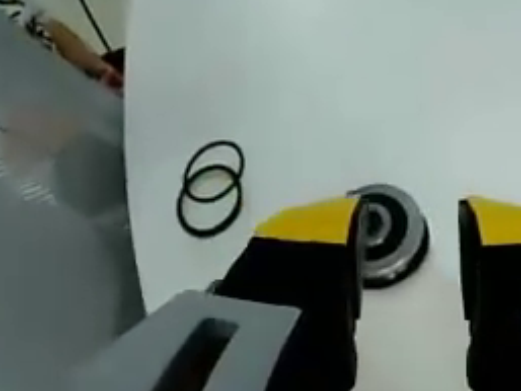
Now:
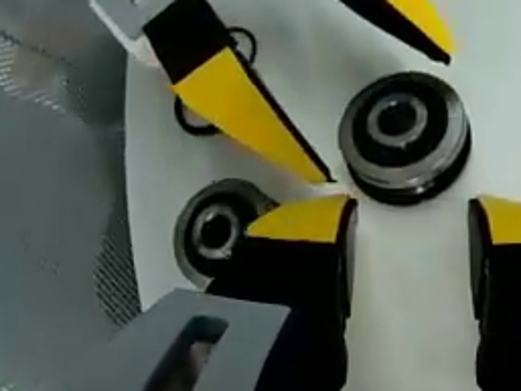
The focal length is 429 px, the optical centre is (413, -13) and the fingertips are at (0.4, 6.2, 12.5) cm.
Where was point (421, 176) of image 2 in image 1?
[391, 266]
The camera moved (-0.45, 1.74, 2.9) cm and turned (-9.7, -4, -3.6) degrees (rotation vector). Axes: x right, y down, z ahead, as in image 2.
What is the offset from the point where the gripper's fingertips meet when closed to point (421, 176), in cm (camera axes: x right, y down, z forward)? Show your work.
Same point in image 1: (391, 266)
Lens distortion: too large to triangulate
Depth ≈ 11.9 cm
Right of the camera ≈ 0.2 cm
Down from the camera ≈ 5.6 cm
From the fingertips = (right, down, depth) − fingertips = (0.2, 5.6, 11.9) − (0.4, 6.2, 12.5) = (-0.2, -0.6, -0.6) cm
If I closed now, would that point be between the fingertips? yes
